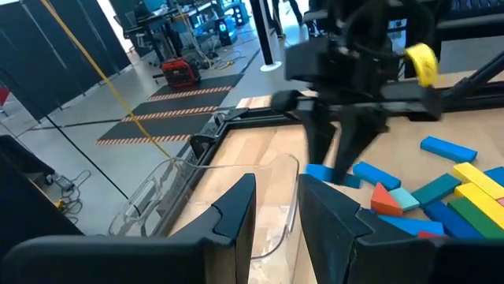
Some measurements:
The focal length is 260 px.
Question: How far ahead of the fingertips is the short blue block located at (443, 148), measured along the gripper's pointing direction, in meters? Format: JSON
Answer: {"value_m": 0.296}

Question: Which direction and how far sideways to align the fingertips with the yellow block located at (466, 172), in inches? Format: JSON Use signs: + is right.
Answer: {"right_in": 11.8}

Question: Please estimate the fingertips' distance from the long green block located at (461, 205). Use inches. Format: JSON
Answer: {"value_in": 13.8}

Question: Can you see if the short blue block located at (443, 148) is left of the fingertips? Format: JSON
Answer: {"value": false}

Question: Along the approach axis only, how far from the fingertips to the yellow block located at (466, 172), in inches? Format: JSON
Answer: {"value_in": 9.4}

